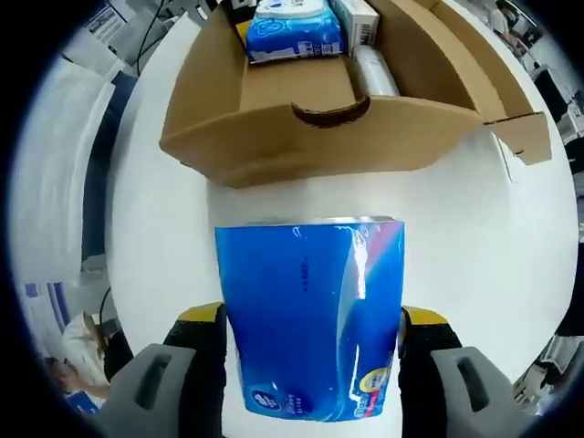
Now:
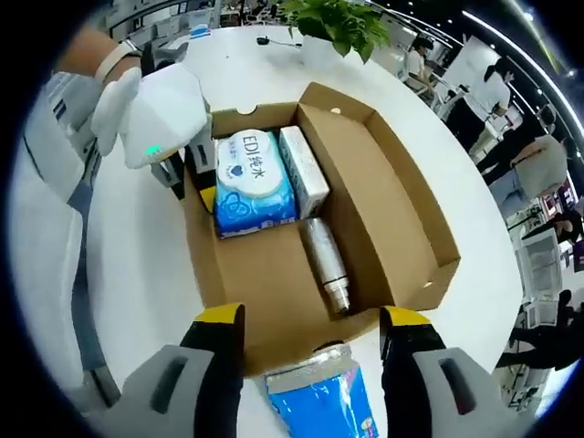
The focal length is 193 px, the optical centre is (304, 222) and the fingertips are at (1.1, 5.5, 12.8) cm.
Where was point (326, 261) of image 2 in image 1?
[373, 78]
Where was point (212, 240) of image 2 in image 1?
[241, 67]
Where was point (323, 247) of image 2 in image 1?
[371, 67]
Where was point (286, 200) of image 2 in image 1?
[328, 21]
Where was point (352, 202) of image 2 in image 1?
[410, 17]
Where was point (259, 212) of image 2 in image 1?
[294, 28]
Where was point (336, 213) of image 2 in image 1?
[391, 43]
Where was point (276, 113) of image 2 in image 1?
out of view
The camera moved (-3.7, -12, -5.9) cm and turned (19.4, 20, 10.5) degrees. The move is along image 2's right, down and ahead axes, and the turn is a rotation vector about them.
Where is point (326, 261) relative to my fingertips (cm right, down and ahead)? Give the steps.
In image 1: (373, 78)
Lens distortion: too large to triangulate
Depth ≈ 22.1 cm
Right of the camera = (x - centre x) × depth / focal length = (326 - 304) × 22.1 / 193 = 2.5 cm
Down from the camera = (y - centre y) × depth / focal length = (261 - 222) × 22.1 / 193 = 4.5 cm
Offset = (right, down, depth) - fingertips = (2.5, 4.5, 22.1) - (1.1, 5.5, 12.8) = (1.4, -1.0, 9.3) cm
Would the fingertips close on that exact spot? no
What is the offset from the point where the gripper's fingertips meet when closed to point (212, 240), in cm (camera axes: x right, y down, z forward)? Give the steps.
In image 1: (241, 67)
Lens distortion: too large to triangulate
Depth ≈ 22.1 cm
Right of the camera ≈ -11.6 cm
Down from the camera ≈ 2.2 cm
Offset = (right, down, depth) - fingertips = (-11.6, 2.2, 22.1) - (1.1, 5.5, 12.8) = (-12.7, -3.3, 9.3) cm
Would the fingertips close on that exact spot? no
